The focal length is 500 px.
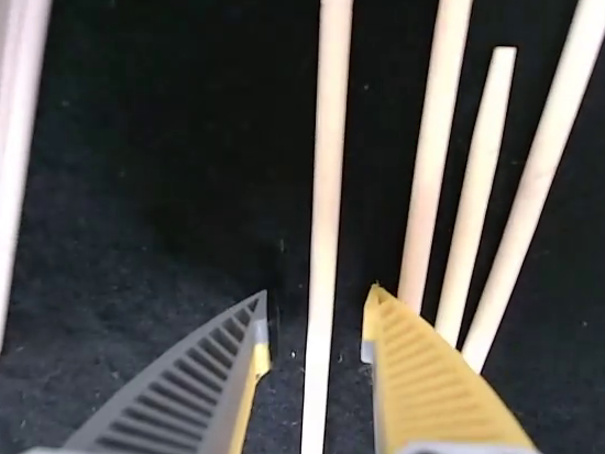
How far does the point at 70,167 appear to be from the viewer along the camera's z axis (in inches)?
4.48

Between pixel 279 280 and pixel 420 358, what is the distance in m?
0.040

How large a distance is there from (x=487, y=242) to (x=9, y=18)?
0.374 ft

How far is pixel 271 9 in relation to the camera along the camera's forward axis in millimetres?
100

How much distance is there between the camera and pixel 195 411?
0.286 feet

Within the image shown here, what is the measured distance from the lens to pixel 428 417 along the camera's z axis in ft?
0.278

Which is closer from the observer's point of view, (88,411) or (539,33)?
(539,33)

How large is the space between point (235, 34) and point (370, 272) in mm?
61

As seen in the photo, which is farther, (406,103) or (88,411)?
(88,411)

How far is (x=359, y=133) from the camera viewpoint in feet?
0.357

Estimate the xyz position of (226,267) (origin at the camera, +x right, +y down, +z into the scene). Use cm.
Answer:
(-1.9, 1.0, 12.2)

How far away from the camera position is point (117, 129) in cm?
11.0

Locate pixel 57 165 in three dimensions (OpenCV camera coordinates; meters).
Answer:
(-0.055, -0.014, 0.114)

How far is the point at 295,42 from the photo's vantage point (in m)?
0.102

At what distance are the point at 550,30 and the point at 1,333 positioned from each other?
0.148m

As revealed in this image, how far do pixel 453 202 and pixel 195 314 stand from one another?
6.9 centimetres

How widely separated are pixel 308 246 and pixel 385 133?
1.26 inches

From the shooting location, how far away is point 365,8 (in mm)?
100

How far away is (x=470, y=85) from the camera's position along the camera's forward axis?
104mm

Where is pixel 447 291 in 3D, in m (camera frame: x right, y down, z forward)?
(0.036, 0.016, 0.121)
